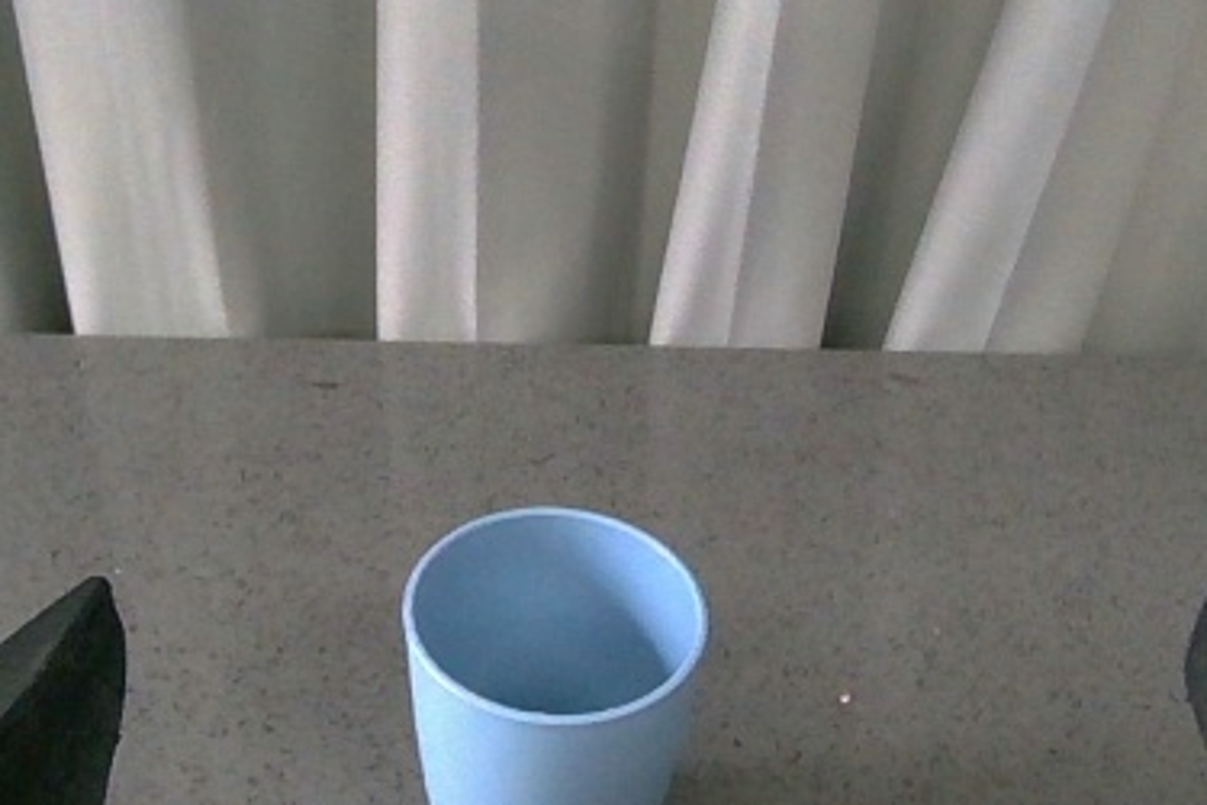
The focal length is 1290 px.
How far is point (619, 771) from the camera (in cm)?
32.1
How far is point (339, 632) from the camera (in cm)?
47.7
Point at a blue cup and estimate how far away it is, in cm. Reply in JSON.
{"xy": [552, 619], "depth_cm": 38.7}
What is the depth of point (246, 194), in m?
0.618
